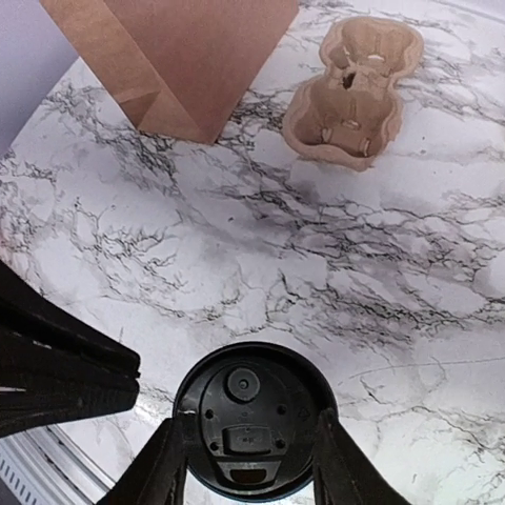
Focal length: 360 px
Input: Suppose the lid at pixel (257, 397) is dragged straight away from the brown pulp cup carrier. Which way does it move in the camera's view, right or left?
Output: left
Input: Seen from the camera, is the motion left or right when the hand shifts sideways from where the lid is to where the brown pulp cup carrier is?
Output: right
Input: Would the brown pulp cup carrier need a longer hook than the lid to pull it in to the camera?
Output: yes
